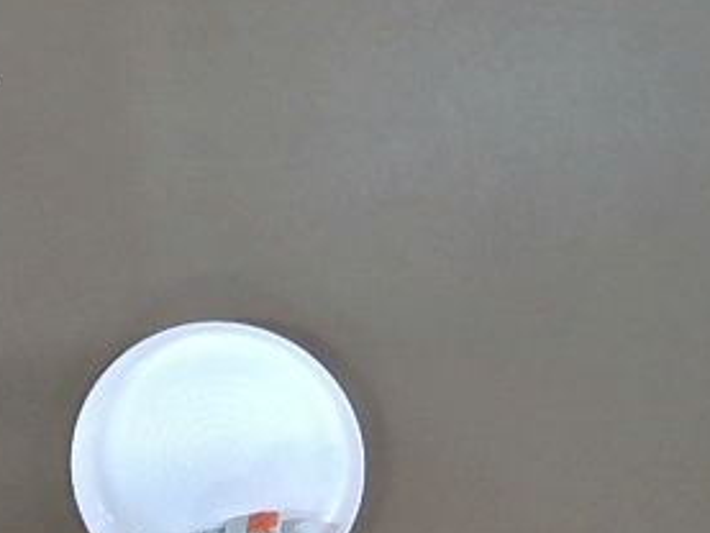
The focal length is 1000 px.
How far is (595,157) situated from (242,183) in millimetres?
218

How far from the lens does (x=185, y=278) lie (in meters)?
0.621

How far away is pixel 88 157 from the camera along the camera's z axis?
2.017 ft

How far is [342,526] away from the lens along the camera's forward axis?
24.39 inches

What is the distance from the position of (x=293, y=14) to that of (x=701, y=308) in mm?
311

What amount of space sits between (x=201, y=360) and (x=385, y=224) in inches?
5.62

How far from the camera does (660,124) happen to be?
0.625m

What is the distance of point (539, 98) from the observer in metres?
0.622

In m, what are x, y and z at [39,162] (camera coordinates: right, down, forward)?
(-0.197, -0.064, 0.614)

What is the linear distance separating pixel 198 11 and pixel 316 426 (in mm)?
266

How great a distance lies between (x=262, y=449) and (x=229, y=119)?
0.207m

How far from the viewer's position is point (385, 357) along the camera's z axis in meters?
0.627

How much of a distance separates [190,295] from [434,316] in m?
0.153

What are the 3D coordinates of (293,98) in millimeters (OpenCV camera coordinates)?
(-39, -102, 617)

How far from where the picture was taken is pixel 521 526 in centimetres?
63.5

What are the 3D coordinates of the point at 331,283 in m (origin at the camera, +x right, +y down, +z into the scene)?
(-0.015, 0.011, 0.624)

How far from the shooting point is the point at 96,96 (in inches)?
24.14

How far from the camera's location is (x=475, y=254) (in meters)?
0.626
